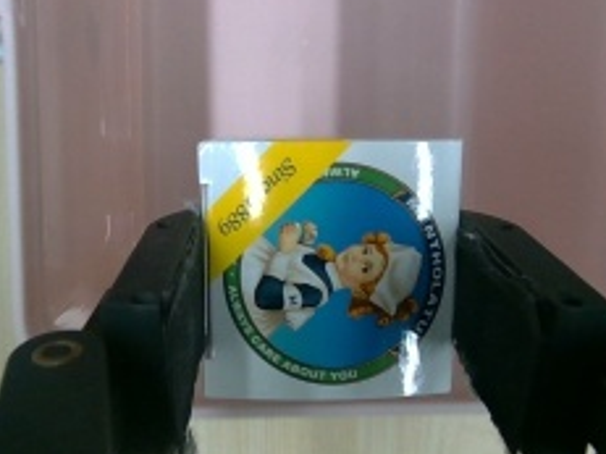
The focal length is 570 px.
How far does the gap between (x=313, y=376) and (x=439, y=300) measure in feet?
0.08

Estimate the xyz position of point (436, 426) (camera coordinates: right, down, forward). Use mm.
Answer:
(65, 97, 282)

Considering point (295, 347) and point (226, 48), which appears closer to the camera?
point (295, 347)

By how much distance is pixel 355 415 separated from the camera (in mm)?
278

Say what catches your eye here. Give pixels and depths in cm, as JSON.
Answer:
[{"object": "carton", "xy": [326, 266], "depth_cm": 9.6}]

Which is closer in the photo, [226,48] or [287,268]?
[287,268]

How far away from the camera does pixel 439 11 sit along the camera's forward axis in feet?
0.80

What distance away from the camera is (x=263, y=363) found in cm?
9.8

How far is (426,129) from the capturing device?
25.0cm

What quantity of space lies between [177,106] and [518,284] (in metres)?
0.19

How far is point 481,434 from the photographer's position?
284mm

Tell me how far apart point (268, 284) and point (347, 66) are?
171mm

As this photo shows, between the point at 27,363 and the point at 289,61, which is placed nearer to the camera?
the point at 27,363

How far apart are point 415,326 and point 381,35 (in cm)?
17.8

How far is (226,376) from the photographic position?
98 mm

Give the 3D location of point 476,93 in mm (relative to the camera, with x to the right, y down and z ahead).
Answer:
(73, -56, 242)

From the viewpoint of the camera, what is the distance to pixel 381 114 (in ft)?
0.82

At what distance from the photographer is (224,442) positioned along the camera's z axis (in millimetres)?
275
